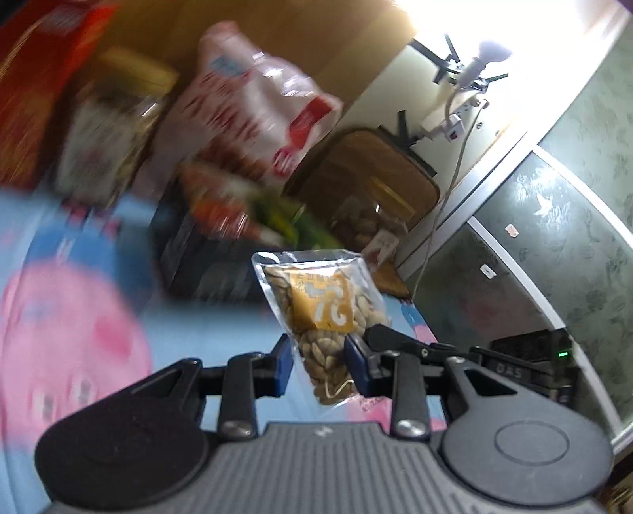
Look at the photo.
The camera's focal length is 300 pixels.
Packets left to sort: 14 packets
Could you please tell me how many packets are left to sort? 14 packets
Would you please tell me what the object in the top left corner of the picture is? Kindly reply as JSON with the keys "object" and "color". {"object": "package", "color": "red"}
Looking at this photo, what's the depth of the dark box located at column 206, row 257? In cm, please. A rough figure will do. 22 centimetres
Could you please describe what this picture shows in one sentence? A black two-jawed gripper is at a clear packet of nuts or seeds with a yellow label, above a blue surface with pink cartoon figures, with jars, snack bags and a dark box behind.
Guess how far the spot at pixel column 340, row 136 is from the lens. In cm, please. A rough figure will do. 46 centimetres
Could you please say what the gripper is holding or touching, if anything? A clear packet with a yellow label
